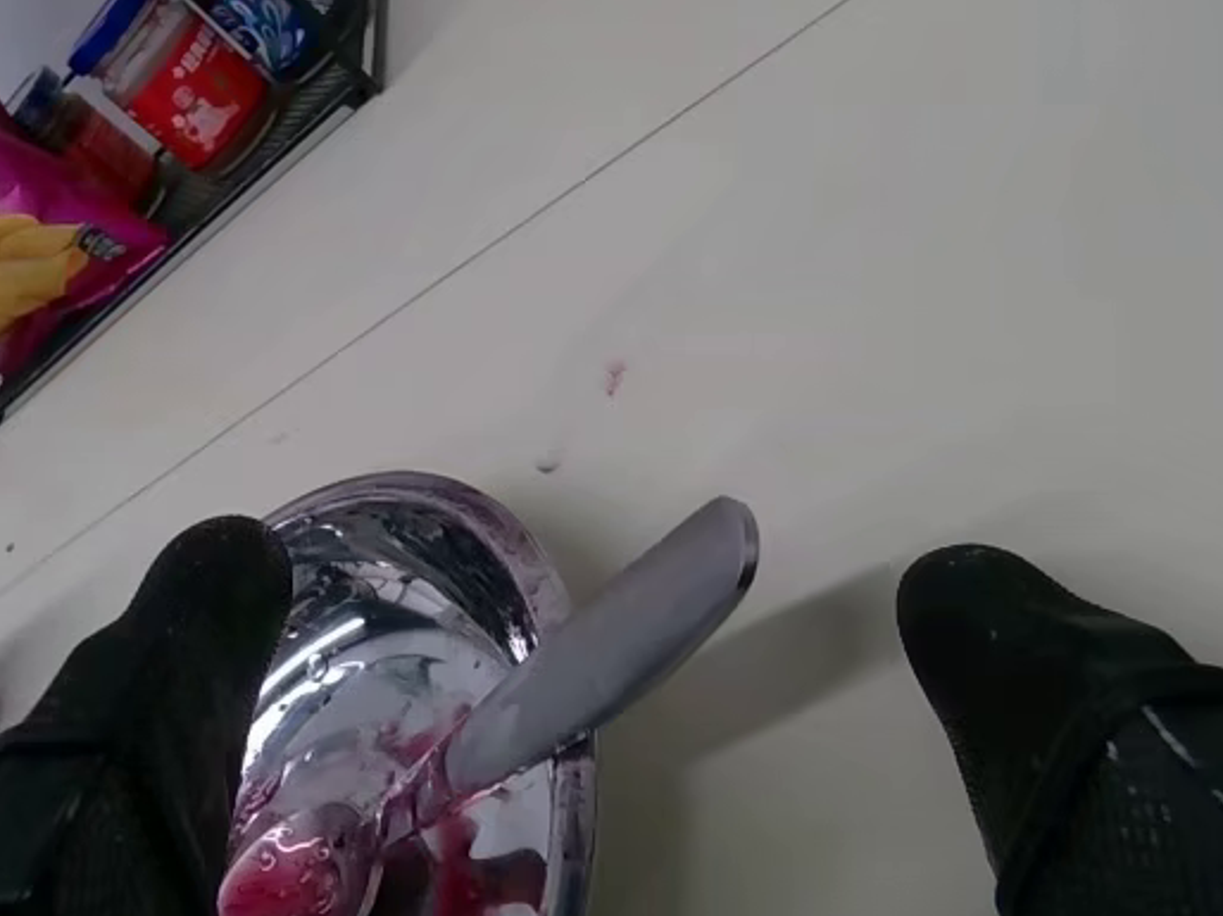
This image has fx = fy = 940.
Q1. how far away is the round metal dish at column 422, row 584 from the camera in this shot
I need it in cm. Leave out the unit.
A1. 16.1

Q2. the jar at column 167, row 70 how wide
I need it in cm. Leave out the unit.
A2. 5.4

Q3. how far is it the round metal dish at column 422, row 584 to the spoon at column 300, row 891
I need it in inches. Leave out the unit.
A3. 2.1

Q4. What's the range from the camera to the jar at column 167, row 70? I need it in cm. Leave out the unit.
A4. 41.1

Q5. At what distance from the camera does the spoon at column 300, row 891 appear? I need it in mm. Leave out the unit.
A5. 155

